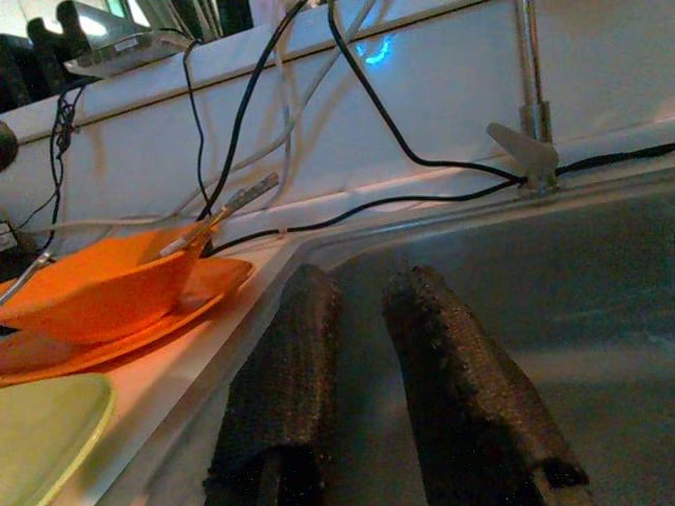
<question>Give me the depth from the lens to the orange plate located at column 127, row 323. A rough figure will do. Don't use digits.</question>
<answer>Thirty-two centimetres.</answer>
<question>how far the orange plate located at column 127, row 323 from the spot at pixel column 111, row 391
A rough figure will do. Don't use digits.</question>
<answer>Eleven centimetres.</answer>
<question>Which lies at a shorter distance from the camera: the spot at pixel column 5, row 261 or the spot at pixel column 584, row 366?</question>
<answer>The spot at pixel column 584, row 366.</answer>
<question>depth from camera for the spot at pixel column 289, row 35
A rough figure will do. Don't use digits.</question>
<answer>Forty-four centimetres.</answer>
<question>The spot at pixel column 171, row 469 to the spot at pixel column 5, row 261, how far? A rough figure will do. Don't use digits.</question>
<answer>Fifty-three centimetres.</answer>
